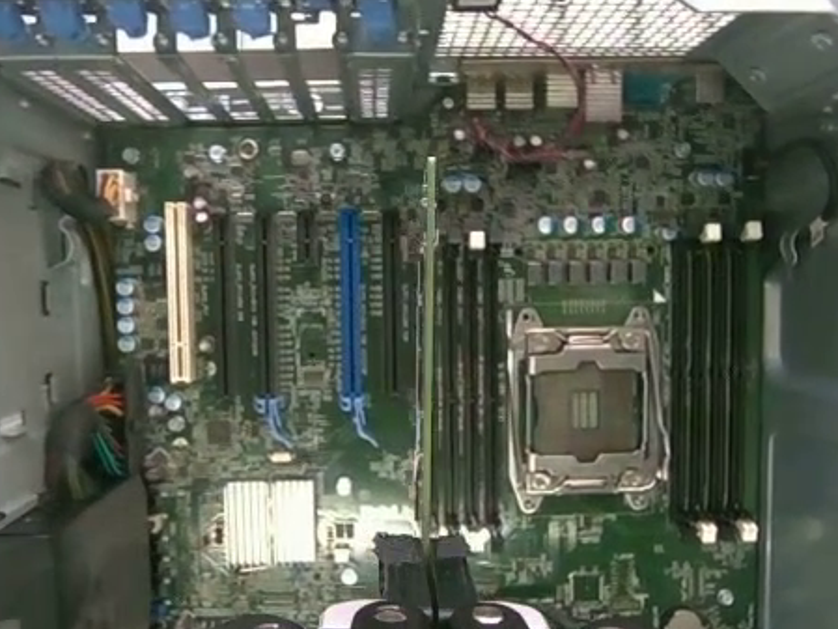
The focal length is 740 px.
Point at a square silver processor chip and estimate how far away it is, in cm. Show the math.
Location: (586, 385)
Edges: (584, 329), (589, 493)
Size in pixels = √((589 − 584)² + (493 − 329)²) = 164 px
True size ≈ 8.2 cm
Depth = focal length × true size ÷ size in pixels = 740 × 8.2 ÷ 164 = 37.0 cm
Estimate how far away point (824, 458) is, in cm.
32.2
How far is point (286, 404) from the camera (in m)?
0.365
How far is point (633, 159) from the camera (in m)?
0.363
